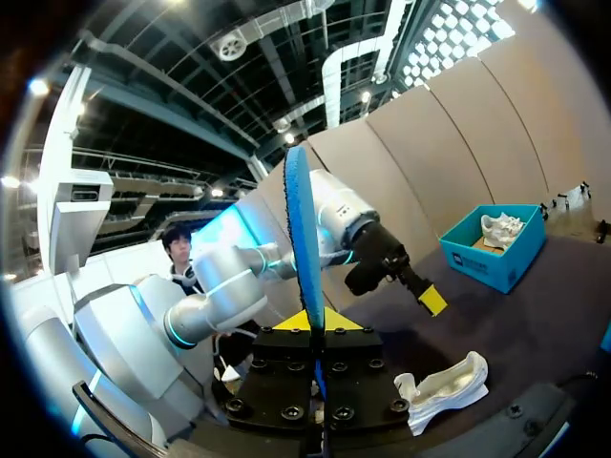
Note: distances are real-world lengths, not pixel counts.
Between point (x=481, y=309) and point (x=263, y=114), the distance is 5.97 m.
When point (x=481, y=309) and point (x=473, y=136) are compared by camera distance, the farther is point (x=473, y=136).
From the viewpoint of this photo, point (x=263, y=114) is 4.74 m away.
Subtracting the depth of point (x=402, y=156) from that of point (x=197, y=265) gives -1.41 m.
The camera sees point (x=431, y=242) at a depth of 1.89 m.
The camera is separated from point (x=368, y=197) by 1.73 m.
